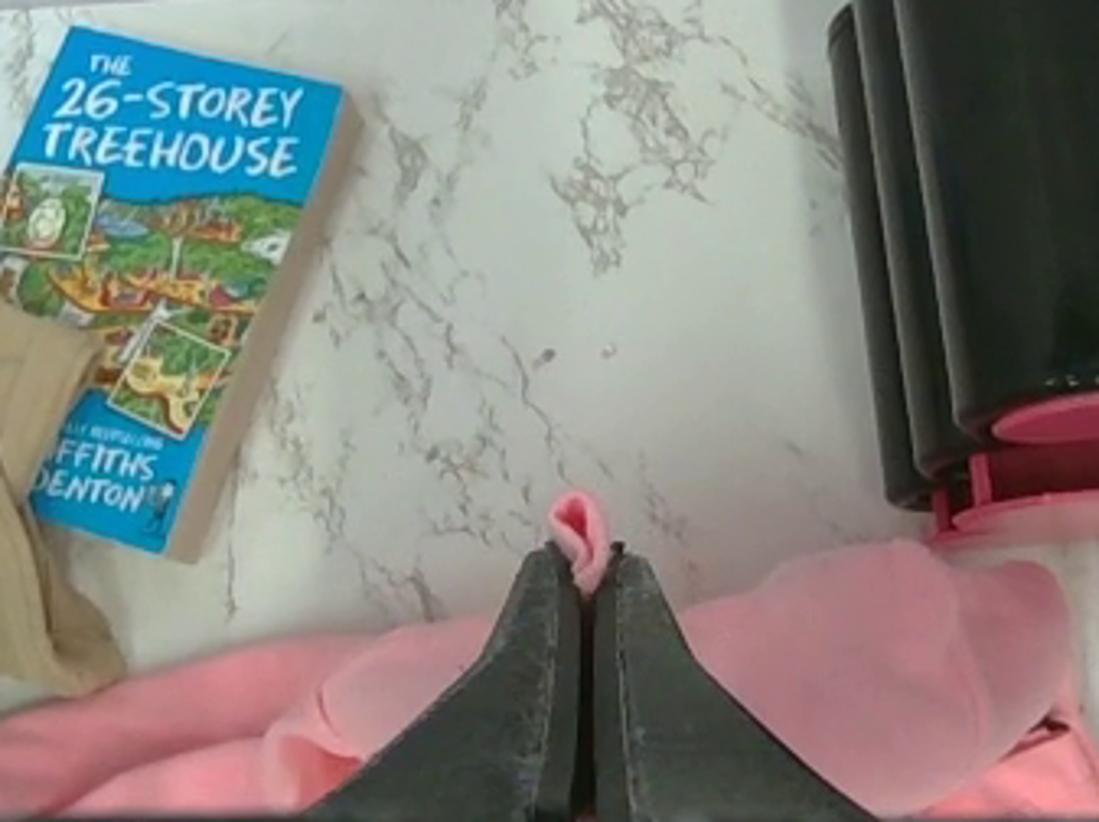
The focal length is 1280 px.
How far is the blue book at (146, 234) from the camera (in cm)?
51.1
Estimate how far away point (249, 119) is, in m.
0.51
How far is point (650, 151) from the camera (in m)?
0.53
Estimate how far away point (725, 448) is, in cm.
49.7
